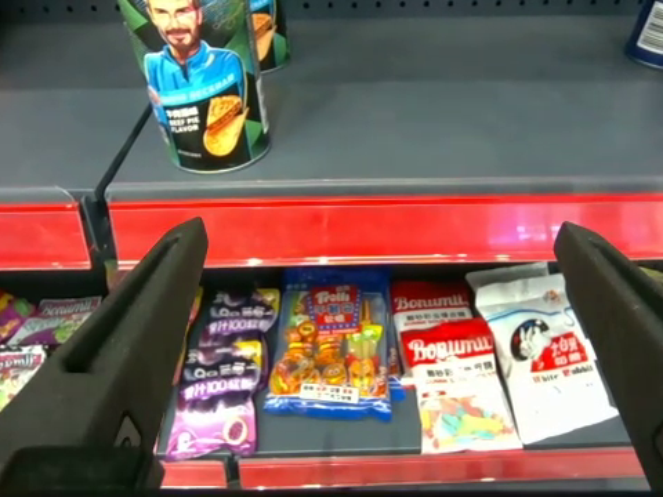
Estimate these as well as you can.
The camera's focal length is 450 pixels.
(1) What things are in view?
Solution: Store shelves with red edges hold colorful candy bags and cans, with dark gripper fingers in front.
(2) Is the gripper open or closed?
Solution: It's open.
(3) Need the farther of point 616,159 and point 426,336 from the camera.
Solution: point 426,336
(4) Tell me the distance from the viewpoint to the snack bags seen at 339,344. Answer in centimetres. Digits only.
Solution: 62.3
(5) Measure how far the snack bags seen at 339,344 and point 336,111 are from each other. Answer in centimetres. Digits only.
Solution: 37.3
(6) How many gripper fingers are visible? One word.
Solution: Two
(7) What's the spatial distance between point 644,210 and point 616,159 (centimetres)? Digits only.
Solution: 4.0
